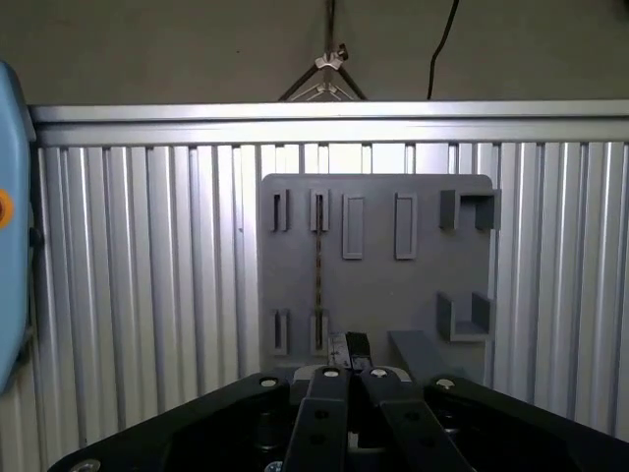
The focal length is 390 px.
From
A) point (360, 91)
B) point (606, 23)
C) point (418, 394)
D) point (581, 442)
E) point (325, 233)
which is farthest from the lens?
point (606, 23)

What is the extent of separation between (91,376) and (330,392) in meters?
0.36

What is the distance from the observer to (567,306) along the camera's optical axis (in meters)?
0.36

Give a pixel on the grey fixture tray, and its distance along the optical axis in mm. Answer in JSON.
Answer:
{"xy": [393, 294], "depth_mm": 355}

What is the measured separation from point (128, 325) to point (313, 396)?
32.0 cm

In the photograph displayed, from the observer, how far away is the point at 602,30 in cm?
108.4

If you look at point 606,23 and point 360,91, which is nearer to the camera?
point 360,91

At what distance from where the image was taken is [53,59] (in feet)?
3.63

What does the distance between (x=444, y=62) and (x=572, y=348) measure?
3.110 ft

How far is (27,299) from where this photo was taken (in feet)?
1.09

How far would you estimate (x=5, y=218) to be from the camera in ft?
1.04

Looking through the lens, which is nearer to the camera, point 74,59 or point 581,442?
point 581,442

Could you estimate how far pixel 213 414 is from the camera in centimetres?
9.7

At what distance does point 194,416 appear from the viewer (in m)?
0.10

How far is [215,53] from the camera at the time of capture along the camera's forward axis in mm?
1091

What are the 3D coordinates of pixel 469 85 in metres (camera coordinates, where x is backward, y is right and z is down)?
(-1.090, 0.436, -0.438)

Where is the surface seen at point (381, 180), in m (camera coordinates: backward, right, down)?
(-0.345, 0.059, -0.053)

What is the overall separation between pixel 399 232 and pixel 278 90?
873mm
